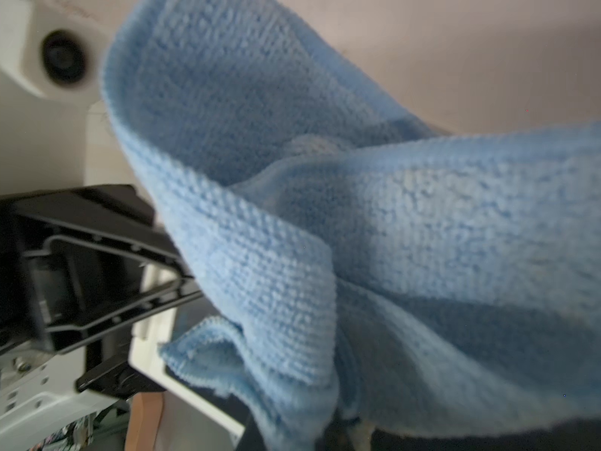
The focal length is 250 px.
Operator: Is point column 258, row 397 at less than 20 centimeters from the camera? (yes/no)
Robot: Yes.
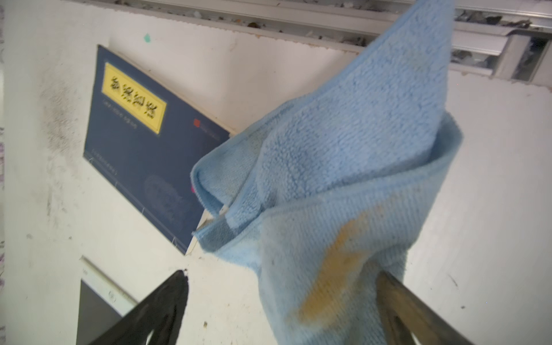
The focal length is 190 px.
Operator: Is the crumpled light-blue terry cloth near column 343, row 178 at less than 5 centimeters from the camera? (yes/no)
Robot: No.
